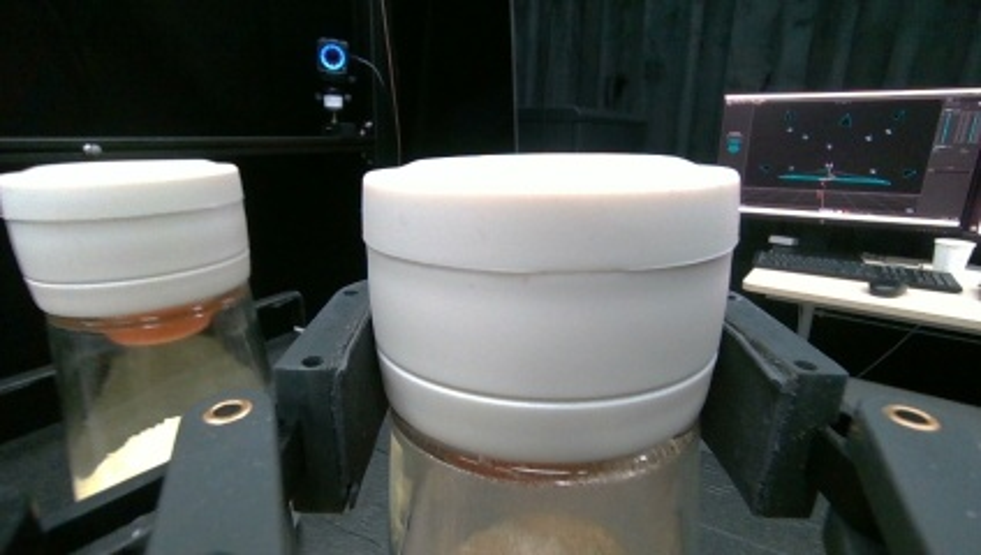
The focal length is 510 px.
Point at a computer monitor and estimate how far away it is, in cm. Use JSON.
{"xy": [843, 156], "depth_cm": 174.9}
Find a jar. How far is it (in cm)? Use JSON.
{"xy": [128, 227], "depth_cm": 11.6}
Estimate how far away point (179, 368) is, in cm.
13.1
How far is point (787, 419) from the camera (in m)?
0.067
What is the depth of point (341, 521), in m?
0.189
